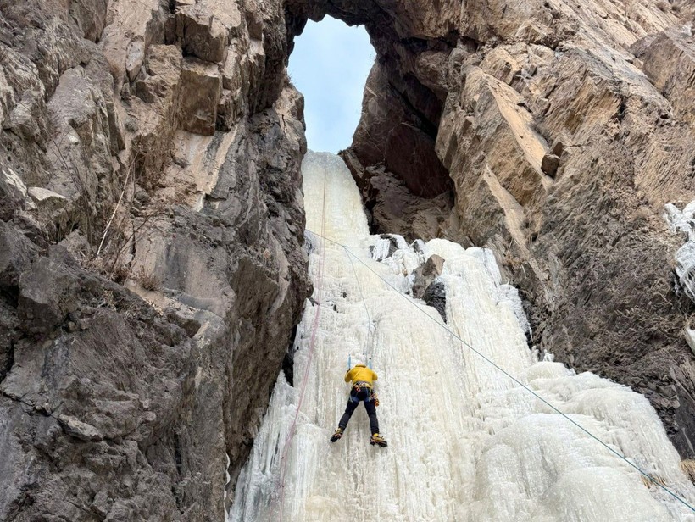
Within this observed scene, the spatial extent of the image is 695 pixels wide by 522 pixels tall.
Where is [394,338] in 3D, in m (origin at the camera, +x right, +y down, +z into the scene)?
(0.76, 1.25, 8.88)

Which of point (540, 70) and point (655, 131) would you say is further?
point (540, 70)

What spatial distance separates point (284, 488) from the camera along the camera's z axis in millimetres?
6469

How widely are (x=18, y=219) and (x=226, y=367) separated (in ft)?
8.17

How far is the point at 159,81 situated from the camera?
7273 millimetres

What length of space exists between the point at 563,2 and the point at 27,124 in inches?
588

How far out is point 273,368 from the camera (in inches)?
305

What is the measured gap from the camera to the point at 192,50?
833 cm

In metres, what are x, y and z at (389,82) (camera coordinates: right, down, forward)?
(1.51, -6.40, 19.73)

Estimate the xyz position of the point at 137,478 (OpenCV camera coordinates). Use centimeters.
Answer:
(-136, 141, 357)

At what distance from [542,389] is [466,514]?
2452mm

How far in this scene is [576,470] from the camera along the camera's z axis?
5.95m

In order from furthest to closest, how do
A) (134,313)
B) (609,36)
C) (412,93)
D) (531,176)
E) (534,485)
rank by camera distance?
(412,93) → (609,36) → (531,176) → (534,485) → (134,313)

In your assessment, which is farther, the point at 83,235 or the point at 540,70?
the point at 540,70

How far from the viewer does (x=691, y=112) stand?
392 inches

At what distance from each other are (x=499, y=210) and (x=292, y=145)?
202 inches

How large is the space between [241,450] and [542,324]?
5710 millimetres

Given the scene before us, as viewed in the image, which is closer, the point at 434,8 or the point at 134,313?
the point at 134,313

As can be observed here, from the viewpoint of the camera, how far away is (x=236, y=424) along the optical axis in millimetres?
6473

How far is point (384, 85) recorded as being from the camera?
20.1 m

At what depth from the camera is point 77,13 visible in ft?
20.4

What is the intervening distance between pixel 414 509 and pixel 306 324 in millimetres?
3714

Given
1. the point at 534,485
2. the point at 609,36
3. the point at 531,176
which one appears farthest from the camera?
the point at 609,36
